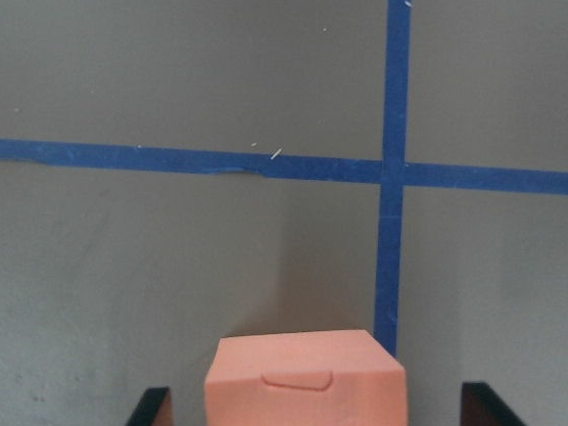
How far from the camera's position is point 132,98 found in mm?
196

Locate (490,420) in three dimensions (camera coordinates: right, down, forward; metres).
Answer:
(0.054, 0.055, 0.124)

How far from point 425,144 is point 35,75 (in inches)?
6.47

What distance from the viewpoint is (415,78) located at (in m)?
0.202

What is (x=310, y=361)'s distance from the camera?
0.496 ft

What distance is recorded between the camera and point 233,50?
19.8 centimetres

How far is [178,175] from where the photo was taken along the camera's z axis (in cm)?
19.7

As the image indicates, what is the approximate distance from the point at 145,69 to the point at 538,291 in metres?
0.190

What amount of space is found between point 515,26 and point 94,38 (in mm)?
176

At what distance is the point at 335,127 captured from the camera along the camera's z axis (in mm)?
200

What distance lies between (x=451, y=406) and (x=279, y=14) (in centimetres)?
18.0

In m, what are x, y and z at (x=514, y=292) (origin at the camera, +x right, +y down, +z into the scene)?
(0.098, 0.034, 0.202)

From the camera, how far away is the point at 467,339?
0.201 m

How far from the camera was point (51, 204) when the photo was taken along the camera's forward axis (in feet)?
0.637

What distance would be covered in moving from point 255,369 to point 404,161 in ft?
0.351

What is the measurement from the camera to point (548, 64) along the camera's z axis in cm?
20.4

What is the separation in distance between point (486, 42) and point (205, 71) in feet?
0.390

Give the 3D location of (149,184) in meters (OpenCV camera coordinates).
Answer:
(-0.056, -0.012, 0.196)
